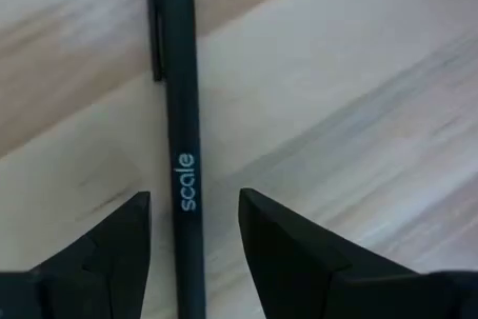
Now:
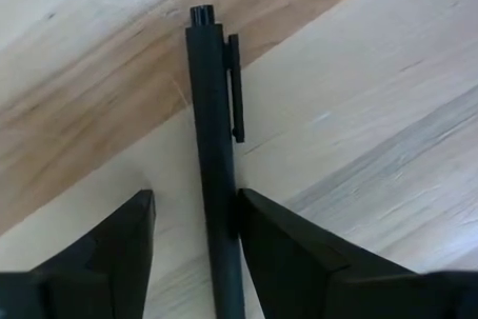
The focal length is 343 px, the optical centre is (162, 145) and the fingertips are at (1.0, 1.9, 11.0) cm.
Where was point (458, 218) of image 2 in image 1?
[408, 183]
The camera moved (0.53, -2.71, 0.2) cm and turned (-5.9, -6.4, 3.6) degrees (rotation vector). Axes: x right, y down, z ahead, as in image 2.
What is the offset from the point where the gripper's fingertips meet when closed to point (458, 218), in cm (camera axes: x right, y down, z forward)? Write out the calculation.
Match in image 1: (408, 183)
Lens distortion: small
Corrected for the turn = (408, 183) rotated by (5.9, 6.4, -3.6) degrees = (471, 131)
Parallax in y = 131 - 218 = -87 px
Pixels from centre = 131 - 145 = -14 px
Depth = (focal length * move down - pixels from centre * move ahead) / parallax = (343 * (-2.71) - (-14) * 0.2) / (-87) = (-929.53 - (-2.8)) / (-87) = -926.73 / (-87) = 10.7 cm
Right of the camera ≈ 9.4 cm
Down from the camera ≈ 2.3 cm
Offset = (right, down, depth) - fingertips = (9.4, 2.3, 10.7) - (1.0, 1.9, 11.0) = (8.4, 0.4, -0.3) cm
Between the fingers? no
